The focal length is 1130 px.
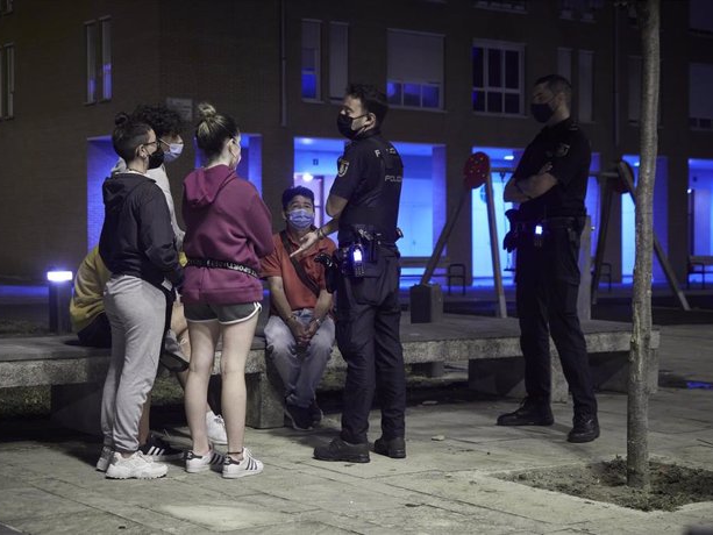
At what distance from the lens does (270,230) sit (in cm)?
577

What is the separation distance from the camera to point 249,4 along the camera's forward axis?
30201 mm

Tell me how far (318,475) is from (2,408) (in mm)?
3362

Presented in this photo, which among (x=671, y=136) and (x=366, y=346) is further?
(x=671, y=136)

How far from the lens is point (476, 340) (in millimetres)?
8047

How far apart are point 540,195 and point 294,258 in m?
1.61

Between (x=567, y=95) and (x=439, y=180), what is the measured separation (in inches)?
1100

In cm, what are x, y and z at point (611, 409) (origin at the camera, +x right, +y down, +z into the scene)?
(183, 102, 811)

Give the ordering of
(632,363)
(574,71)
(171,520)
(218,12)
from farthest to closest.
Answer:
1. (574,71)
2. (218,12)
3. (632,363)
4. (171,520)

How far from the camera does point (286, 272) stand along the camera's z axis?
735cm

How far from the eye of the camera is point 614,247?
124ft

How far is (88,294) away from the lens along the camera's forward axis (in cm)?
630

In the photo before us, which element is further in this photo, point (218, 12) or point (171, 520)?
point (218, 12)

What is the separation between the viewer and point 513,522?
442cm

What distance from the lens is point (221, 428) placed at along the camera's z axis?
21.5 ft

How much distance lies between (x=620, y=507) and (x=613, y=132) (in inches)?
1341

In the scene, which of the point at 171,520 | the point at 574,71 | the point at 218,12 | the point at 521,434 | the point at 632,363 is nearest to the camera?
the point at 171,520

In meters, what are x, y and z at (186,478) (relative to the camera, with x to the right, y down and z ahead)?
(-0.82, 1.02, 5.48)

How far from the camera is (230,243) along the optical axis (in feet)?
18.5

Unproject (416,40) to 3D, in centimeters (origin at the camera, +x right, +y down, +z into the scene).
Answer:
(181, -681, 3395)

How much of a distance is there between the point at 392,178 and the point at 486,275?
31689mm

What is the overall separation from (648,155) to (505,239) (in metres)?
1.94

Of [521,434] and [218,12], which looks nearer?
[521,434]
